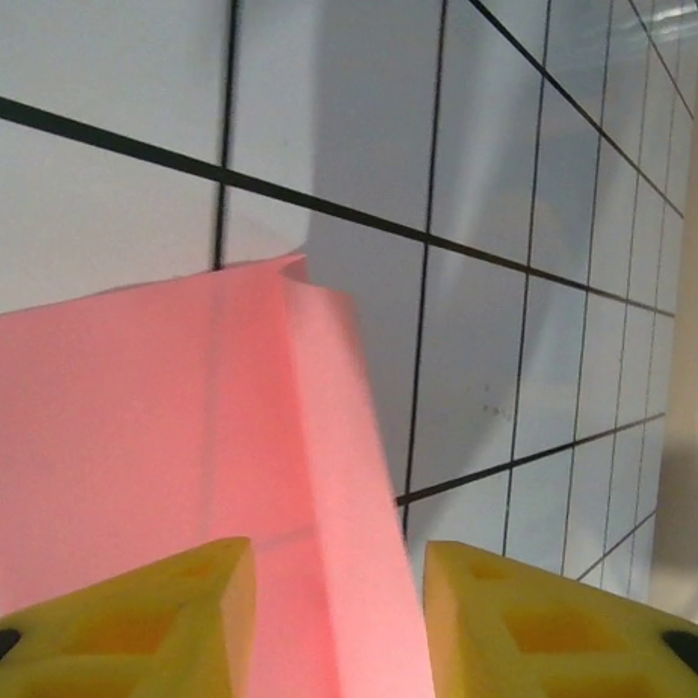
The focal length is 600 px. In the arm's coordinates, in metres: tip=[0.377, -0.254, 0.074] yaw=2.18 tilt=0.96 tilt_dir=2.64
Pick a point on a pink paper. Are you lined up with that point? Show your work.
Pink paper: at (138, 423)
Where the gripper would land, going straight down: (111, 488)
Error right in the image ≈ 0.007 m
Error up in the image ≈ 0.013 m
Image right, in the arm's axes = (cos(yaw), sin(yaw)) = (cos(2.18), sin(2.18)) = (-0.572, 0.820)
Image up, in the arm's axes = (-sin(yaw), cos(yaw)) = (-0.820, -0.572)
Move = error right · image right + error up · image up = 0.007 · (-0.572, 0.820) + 0.013 · (-0.820, -0.572) = (-0.015, -0.002) m
Target = tip + move = (0.377, -0.254) + (-0.015, -0.002) = (0.362, -0.256) m
Distance to move = √((-0.015)² + (-0.002)²) = 0.015 m
Lined up (within 0.02 m)? 0.015 < 0.02, so yes
